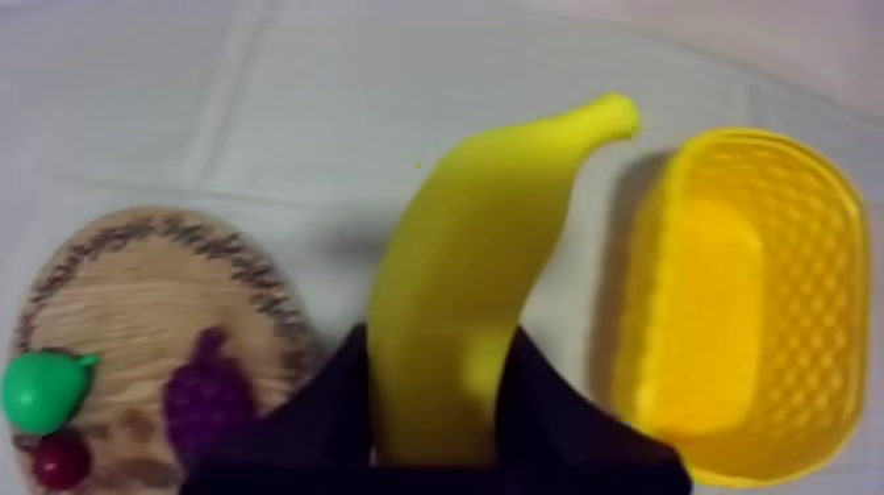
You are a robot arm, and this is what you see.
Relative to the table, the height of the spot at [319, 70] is 0.0 cm.
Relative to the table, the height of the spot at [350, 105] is 0.0 cm.
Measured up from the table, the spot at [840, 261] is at 7.7 cm.
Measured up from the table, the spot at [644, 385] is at 10.4 cm.
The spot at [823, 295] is 6.0 cm above the table.
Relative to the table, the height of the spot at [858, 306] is 9.3 cm.
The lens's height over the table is 35.5 cm.
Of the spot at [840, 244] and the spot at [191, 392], the spot at [191, 392] is lower.
